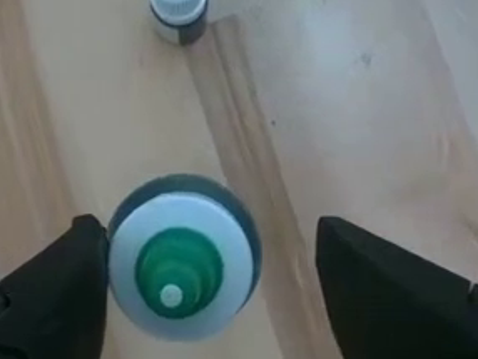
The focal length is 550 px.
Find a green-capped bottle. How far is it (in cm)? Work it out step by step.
Pixel: (181, 259)
Endpoints: (184, 174), (184, 339)
Span in pixels = 339 - 174 = 165 px
Actual span: about 3.1 cm
Distance = focal length * actual span / span in pixels = 550 * 3.1 / 165 = 10.3 cm
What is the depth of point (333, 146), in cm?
19.5
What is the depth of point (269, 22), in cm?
19.9
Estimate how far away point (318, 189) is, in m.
0.194
